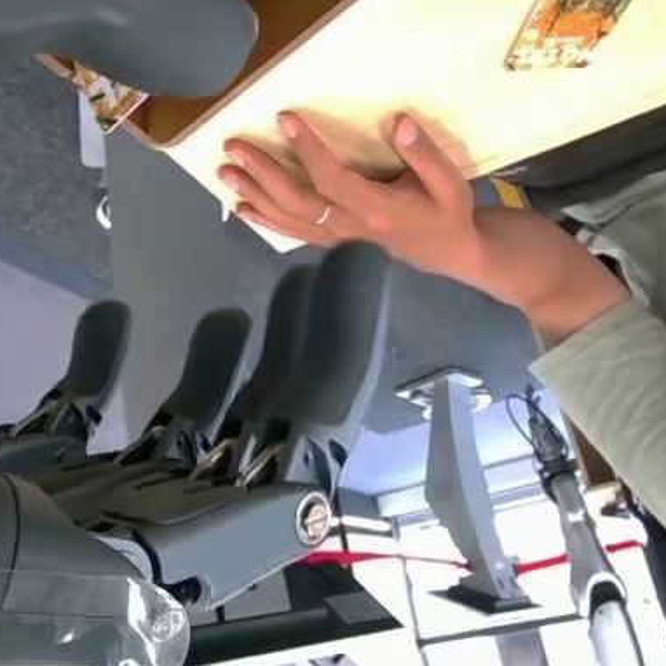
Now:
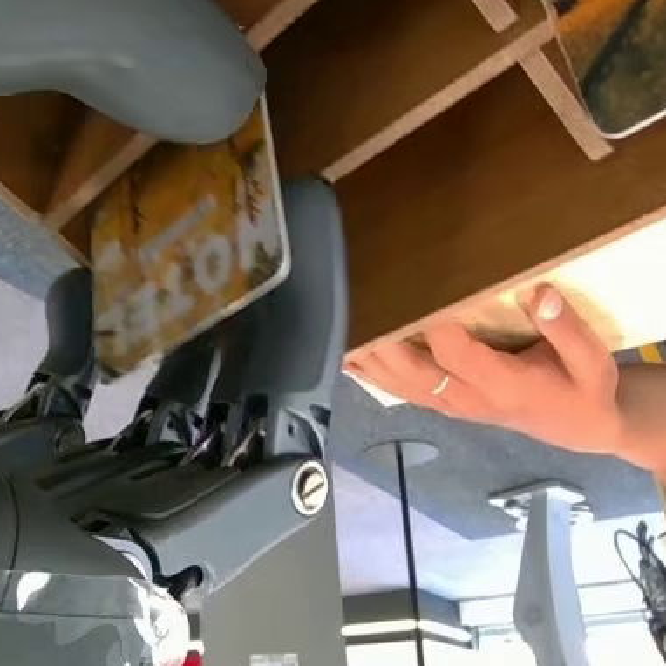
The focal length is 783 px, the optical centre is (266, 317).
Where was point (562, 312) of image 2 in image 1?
[418, 138]
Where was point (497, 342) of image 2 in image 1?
[369, 175]
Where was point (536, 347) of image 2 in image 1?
[402, 177]
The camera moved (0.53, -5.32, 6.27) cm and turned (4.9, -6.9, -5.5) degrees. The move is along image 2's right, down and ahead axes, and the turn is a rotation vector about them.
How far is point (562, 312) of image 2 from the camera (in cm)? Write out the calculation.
In image 1: (418, 138)
Lens distortion: small
Corrected for the turn = (418, 138) rotated by (-4.9, 6.9, 5.5) degrees = (529, 223)
Shift in y = 223 - 312 = -89 px
Pixels from centre = 223 - 317 = -94 px
Depth = (focal length * move down - pixels from centre * move ahead) / shift = (783 * (-5.32) - (-94) * 6.27) / (-89) = (-4165.56 - (-589.38)) / (-89) = -3576.18 / (-89) = 40.2 cm
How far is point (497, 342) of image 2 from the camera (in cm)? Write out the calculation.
In image 1: (369, 175)
Lens distortion: small
Corrected for the turn = (369, 175) rotated by (-4.9, 6.9, 5.5) degrees = (475, 256)
Shift in y = 256 - 342 = -86 px
Pixels from centre = 256 - 317 = -61 px
Depth = (focal length * move down - pixels from centre * move ahead) / shift = (783 * (-5.32) - (-61) * 6.27) / (-86) = (-4165.56 - (-382.47)) / (-86) = -3783.09 / (-86) = 44.0 cm
